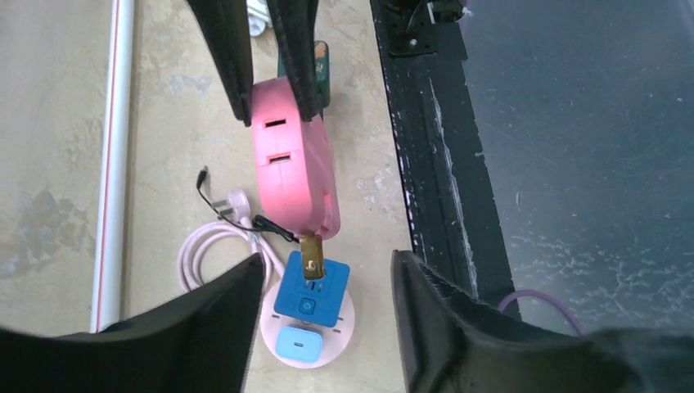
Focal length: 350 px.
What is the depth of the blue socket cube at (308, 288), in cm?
32.2
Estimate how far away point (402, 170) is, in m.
0.455
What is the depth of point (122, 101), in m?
0.436
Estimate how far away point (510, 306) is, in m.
0.407
